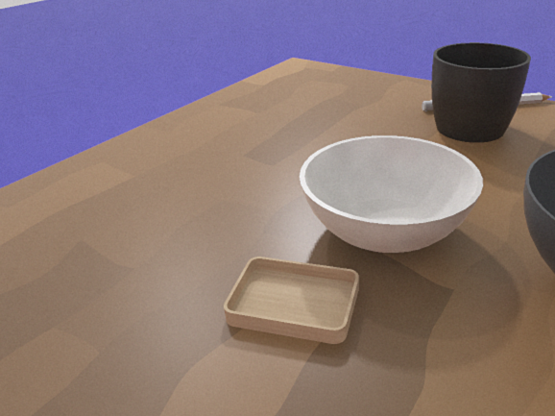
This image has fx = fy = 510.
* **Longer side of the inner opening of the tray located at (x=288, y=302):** 6.2 centimeters
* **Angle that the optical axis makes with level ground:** 33 degrees
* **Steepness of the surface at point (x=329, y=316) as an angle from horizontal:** 0 degrees
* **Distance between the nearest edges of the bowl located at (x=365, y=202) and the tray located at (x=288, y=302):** 1.6 centimeters
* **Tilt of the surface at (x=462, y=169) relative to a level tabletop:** 76 degrees
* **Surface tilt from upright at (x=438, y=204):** 44 degrees
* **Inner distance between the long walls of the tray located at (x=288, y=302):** 4.4 centimeters
